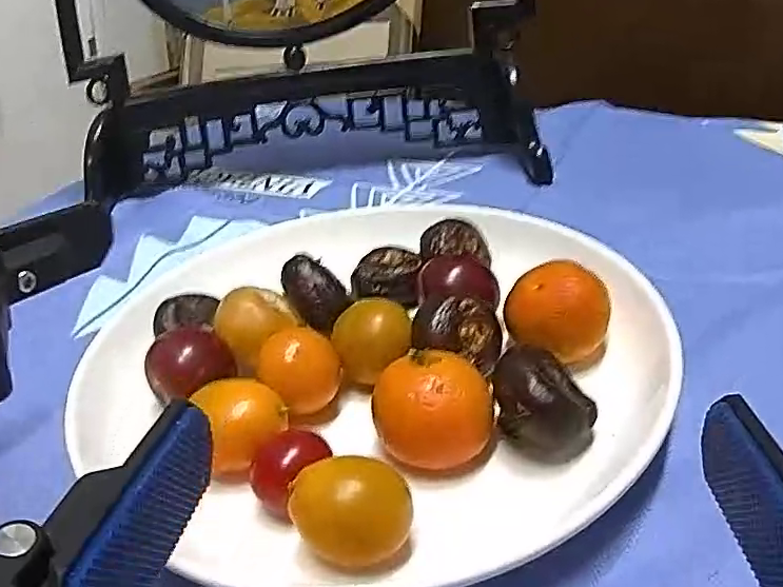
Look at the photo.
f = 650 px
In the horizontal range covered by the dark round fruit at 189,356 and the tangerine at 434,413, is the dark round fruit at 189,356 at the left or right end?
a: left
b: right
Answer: a
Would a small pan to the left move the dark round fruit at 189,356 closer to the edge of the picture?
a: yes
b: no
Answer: b
